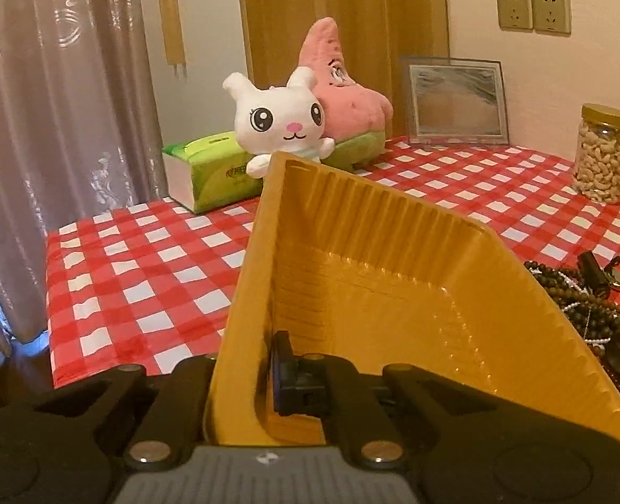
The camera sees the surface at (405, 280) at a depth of 323 mm.
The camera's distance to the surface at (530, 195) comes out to 517 mm.
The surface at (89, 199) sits 1241 mm from the camera.
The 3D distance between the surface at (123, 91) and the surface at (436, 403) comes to 1406 mm.
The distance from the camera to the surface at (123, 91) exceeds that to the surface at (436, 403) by 1096 mm.
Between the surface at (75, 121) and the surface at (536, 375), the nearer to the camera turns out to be the surface at (536, 375).
